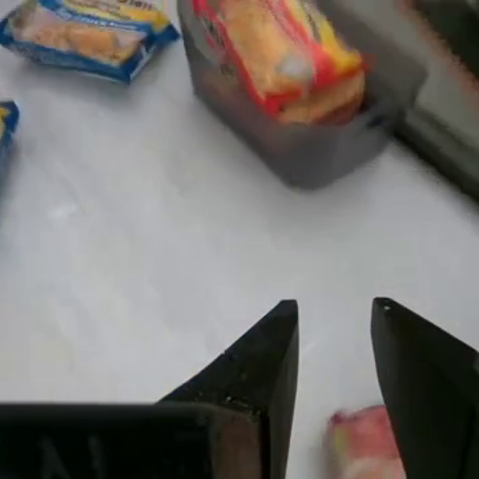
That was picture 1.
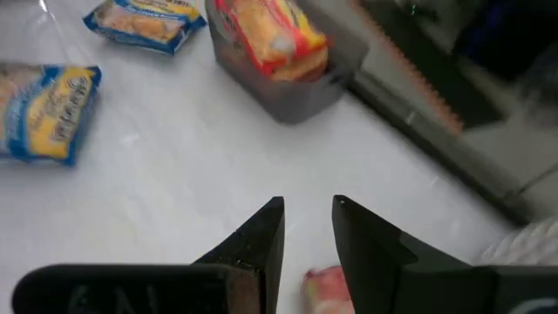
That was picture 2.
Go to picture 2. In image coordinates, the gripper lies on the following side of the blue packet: right.
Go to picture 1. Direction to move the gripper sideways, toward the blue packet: left.
